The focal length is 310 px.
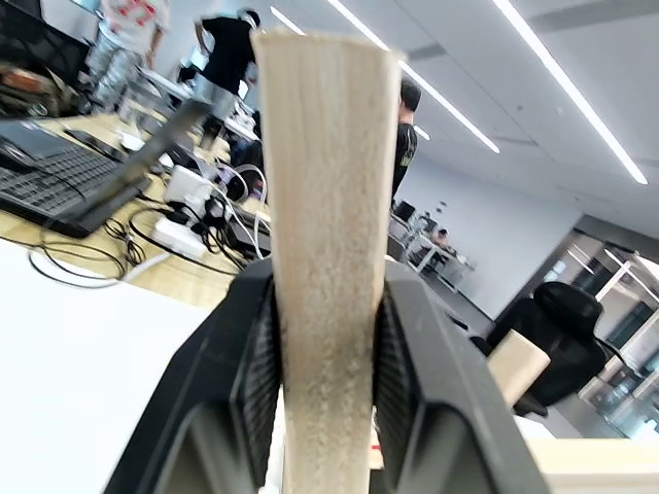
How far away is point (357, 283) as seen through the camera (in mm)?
68

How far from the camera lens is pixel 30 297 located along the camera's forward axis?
1.020ft

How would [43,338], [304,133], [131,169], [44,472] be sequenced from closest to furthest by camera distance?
[304,133] → [44,472] → [43,338] → [131,169]

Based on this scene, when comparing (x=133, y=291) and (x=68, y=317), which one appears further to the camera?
(x=133, y=291)

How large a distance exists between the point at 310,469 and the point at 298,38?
102 mm

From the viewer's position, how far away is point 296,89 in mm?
57

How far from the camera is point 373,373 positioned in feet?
0.248

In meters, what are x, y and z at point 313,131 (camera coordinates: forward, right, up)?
(0.059, -0.003, 0.023)

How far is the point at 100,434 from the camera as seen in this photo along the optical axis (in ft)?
0.805

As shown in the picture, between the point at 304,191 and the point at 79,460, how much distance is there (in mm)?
287

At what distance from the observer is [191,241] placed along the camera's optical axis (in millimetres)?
570

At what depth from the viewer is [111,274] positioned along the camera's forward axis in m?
0.412

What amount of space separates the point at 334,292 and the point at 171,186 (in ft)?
2.180

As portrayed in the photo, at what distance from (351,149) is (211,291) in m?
0.505

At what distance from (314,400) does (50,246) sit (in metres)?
0.470

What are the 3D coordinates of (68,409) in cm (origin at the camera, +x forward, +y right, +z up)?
(24.7, -20.6, -12.3)

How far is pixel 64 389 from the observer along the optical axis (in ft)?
0.848

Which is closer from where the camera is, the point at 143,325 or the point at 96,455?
the point at 96,455

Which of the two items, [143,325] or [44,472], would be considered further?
[143,325]

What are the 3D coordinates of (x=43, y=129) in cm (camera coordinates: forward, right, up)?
(64.7, -59.4, 26.3)

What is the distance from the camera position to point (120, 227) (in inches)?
20.56

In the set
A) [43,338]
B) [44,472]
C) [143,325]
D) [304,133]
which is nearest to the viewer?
[304,133]
